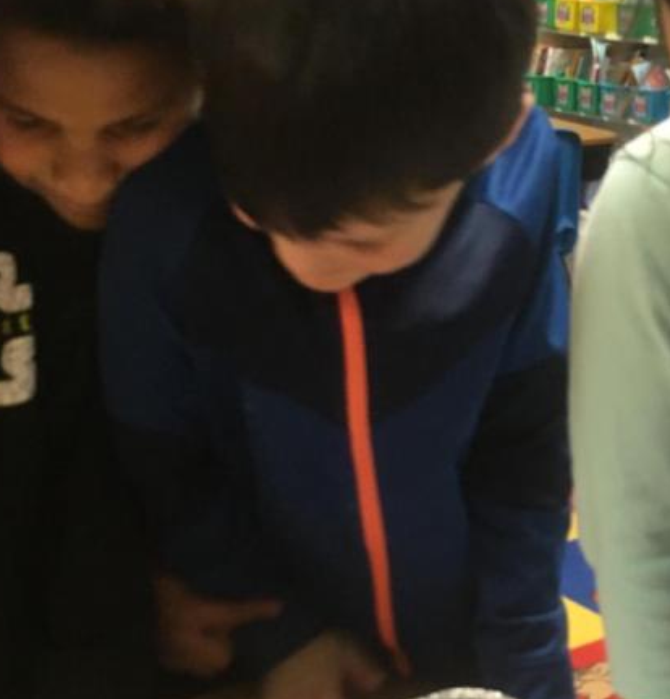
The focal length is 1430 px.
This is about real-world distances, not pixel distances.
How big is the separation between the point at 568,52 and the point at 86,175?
387cm

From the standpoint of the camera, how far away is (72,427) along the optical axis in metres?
1.03

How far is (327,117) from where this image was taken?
0.77 m

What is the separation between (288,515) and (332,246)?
26 cm

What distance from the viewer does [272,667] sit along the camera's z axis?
3.31 ft

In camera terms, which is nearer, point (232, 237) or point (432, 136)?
point (432, 136)

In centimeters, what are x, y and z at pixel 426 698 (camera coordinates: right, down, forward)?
(6, 23, 94)

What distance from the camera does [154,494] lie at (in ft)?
3.43

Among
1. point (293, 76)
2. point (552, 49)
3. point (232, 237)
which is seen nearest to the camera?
point (293, 76)

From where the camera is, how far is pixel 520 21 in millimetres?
827

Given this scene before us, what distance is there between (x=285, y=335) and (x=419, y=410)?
0.35ft

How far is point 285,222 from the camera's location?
822mm

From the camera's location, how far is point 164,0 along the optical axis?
852 mm

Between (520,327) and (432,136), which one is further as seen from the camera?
(520,327)

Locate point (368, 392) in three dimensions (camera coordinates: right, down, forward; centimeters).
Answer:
(2, 3, 96)

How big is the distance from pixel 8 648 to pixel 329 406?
305 mm

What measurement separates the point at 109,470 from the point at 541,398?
31cm

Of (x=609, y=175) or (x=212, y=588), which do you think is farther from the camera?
(x=212, y=588)

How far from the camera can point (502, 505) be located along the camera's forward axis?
3.45 ft

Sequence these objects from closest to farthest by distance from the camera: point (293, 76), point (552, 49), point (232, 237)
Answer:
point (293, 76), point (232, 237), point (552, 49)

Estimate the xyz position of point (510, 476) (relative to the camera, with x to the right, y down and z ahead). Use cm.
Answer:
(13, 9, 105)

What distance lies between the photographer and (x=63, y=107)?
0.90 metres

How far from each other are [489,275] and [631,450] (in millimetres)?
192
